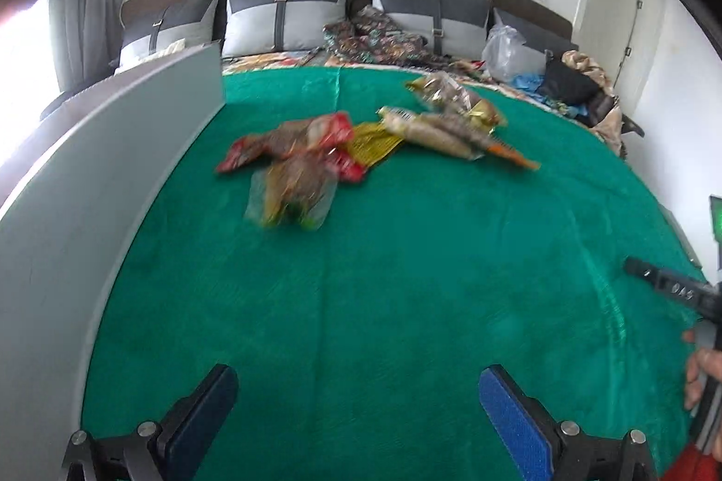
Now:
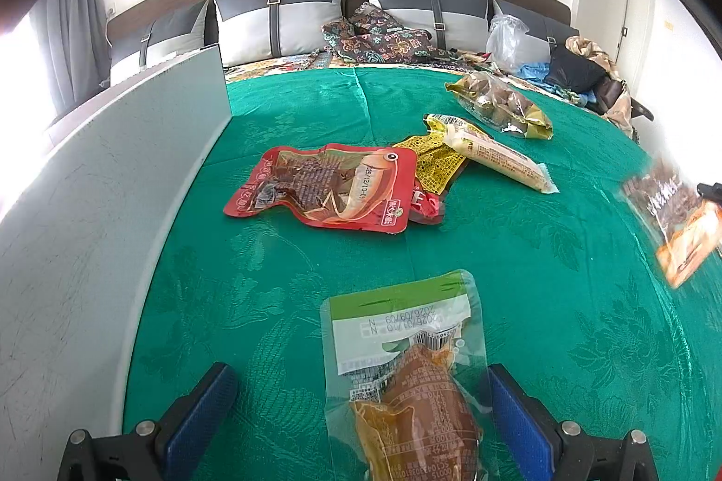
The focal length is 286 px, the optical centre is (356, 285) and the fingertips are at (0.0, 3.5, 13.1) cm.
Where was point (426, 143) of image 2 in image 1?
[371, 128]
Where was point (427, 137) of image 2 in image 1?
[374, 124]
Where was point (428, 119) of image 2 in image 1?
[380, 110]
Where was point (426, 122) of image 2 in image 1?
[378, 113]
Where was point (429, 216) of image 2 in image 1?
[352, 179]
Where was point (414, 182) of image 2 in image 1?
[345, 154]
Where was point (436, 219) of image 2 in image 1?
[359, 181]
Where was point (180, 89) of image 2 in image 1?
[180, 82]
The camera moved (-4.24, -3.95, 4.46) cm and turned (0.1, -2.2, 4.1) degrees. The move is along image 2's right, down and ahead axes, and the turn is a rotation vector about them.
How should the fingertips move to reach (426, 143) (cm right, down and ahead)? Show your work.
Match in image 1: (371, 128)
Lens distortion: too large to triangulate
Depth ≈ 20.3 cm
Right of the camera ≈ 5.6 cm
Down from the camera ≈ -11.3 cm
Offset = (right, down, depth) − fingertips = (5.6, -11.3, 20.3) − (0.0, 3.5, 13.1) = (5.6, -14.8, 7.2) cm
Between the fingers? no
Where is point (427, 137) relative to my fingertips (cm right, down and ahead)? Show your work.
Match in image 1: (374, 124)
Lens distortion: too large to triangulate
Depth ≈ 21.2 cm
Right of the camera ≈ 6.0 cm
Down from the camera ≈ -12.4 cm
Offset = (right, down, depth) − fingertips = (6.0, -12.4, 21.2) − (0.0, 3.5, 13.1) = (6.0, -15.9, 8.1) cm
Between the fingers? no
